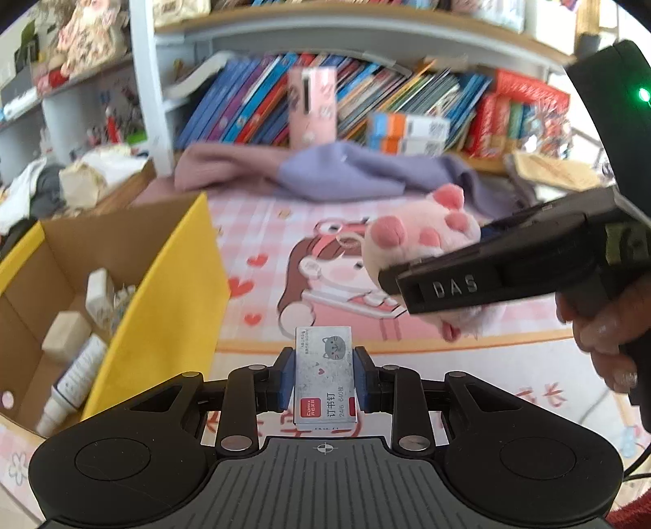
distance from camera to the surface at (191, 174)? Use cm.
42.8
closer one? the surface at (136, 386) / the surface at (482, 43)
surface at (136, 386)
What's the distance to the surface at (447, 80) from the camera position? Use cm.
46.2
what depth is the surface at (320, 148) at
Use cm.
43.4
